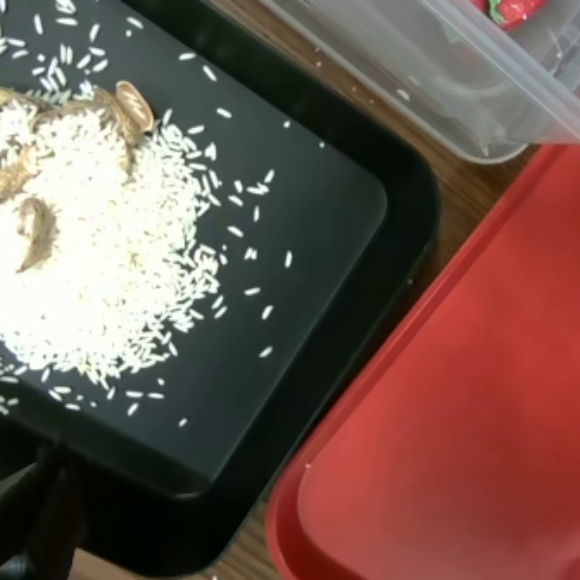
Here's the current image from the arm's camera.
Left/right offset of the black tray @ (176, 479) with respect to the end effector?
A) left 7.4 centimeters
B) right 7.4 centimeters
A
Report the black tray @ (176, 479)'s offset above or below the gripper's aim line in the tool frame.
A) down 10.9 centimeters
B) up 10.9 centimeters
A
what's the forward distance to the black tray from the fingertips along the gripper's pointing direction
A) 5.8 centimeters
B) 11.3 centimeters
B
